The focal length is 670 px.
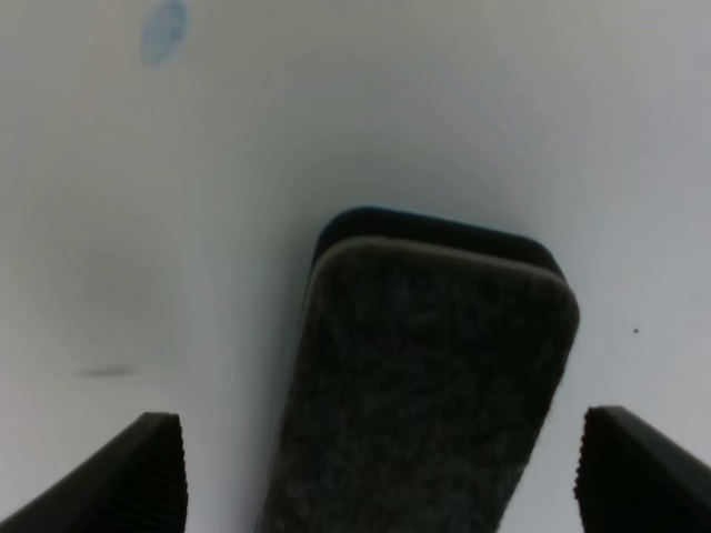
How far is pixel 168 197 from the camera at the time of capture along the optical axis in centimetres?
12.7

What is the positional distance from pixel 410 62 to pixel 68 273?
0.259 feet

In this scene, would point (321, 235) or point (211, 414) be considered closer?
point (321, 235)

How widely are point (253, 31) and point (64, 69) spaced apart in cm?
3.4

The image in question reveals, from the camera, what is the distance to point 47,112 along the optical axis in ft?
0.397

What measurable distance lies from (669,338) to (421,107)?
0.068 m

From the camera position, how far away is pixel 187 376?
0.147 meters

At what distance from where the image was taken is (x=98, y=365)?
0.146 metres

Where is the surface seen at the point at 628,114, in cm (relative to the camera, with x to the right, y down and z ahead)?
(4.6, -2.5, 11.5)

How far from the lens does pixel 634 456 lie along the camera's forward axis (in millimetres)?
98

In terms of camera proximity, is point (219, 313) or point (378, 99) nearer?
point (378, 99)

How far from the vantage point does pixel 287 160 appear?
12.3 centimetres

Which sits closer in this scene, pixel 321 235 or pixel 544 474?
pixel 321 235

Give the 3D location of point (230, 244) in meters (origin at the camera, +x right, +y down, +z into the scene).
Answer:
(-0.024, -0.003, 0.131)

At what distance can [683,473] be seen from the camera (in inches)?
3.53

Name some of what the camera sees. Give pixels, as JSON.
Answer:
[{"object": "dark flat eraser block", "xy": [421, 376]}]

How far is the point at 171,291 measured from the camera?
13.7 cm

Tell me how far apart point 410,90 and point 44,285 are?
0.271ft
